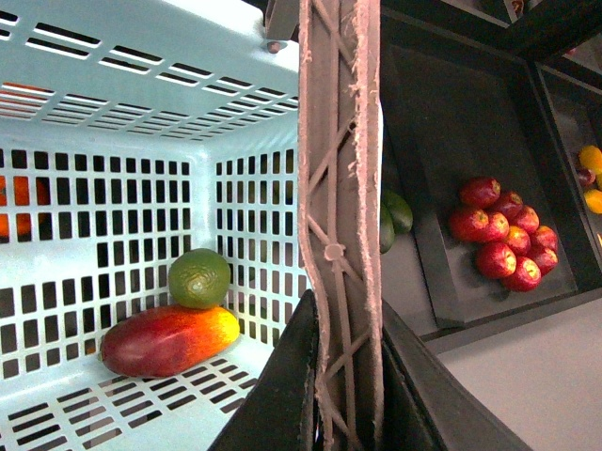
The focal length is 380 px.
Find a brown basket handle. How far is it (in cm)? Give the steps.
Pixel: (341, 187)
Opposite edges: (298, 225), (378, 225)
Span in the image = 378 - 298 = 80 px
True span: about 1.6 cm
Distance = focal length * true span / span in the image = 380 * 1.6 / 80 = 7.6 cm
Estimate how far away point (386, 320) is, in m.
0.08
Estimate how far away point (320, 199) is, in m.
0.08
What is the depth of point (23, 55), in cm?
17.2
